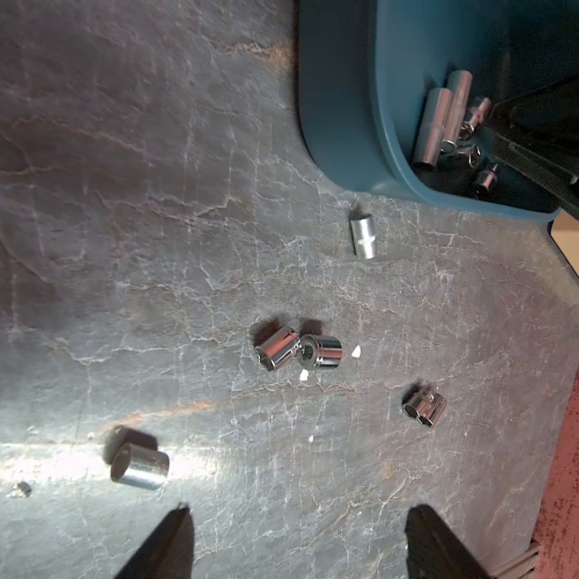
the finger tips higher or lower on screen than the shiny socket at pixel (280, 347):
Lower.
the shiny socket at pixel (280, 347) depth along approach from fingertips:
10.4 cm.
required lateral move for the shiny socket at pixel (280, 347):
Left.
